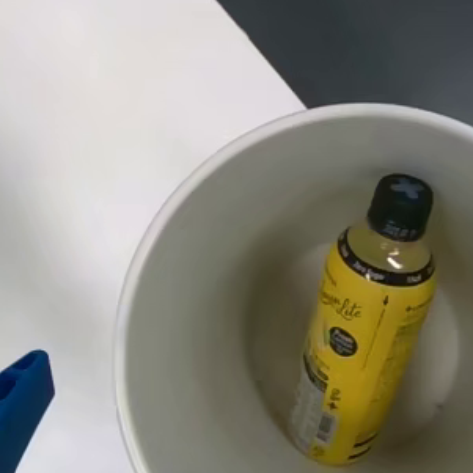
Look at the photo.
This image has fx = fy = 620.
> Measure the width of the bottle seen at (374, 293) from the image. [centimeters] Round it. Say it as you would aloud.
six centimetres
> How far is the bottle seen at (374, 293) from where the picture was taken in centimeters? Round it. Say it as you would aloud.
thirty-two centimetres
